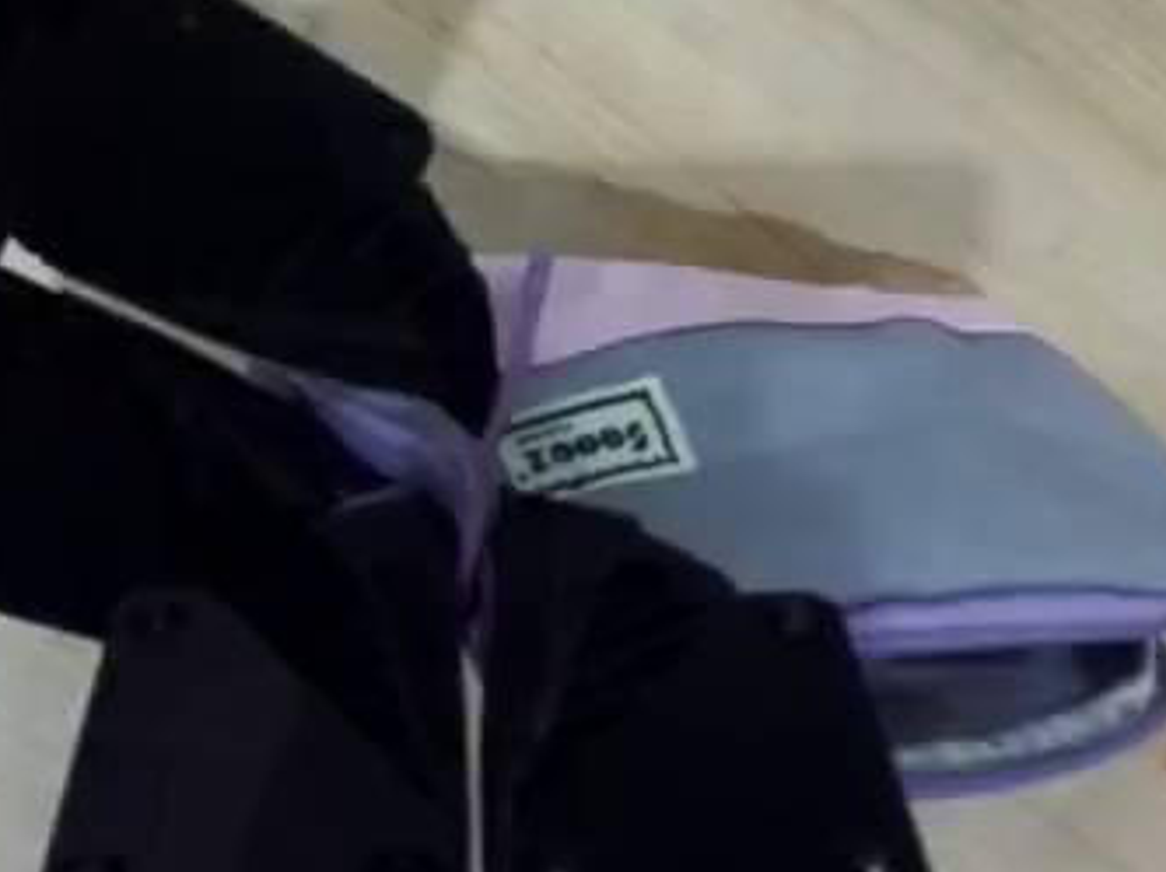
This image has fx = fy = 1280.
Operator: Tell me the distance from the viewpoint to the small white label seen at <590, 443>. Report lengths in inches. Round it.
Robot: 8
